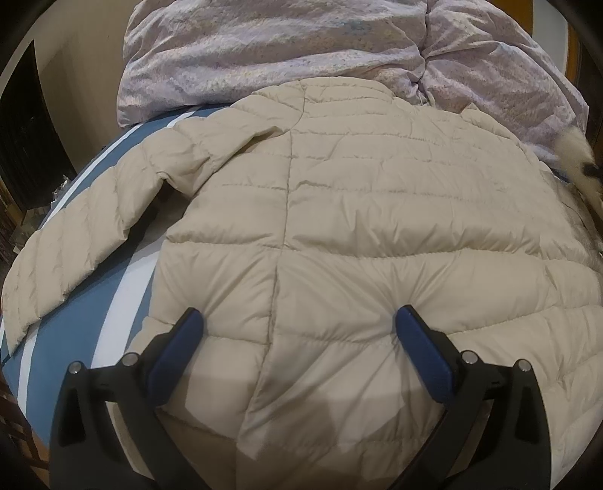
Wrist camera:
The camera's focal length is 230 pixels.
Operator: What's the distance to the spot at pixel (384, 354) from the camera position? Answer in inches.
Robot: Depth: 3.3in.
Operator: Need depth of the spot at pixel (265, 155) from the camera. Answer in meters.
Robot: Somewhere near 0.168m.
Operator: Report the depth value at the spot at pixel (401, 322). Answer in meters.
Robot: Looks like 0.090m.
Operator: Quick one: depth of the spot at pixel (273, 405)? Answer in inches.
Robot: The spot at pixel (273, 405) sits about 2.9in away.
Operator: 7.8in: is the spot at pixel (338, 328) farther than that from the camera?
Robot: No.
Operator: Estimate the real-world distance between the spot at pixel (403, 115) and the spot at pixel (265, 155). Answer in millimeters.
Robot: About 176mm.
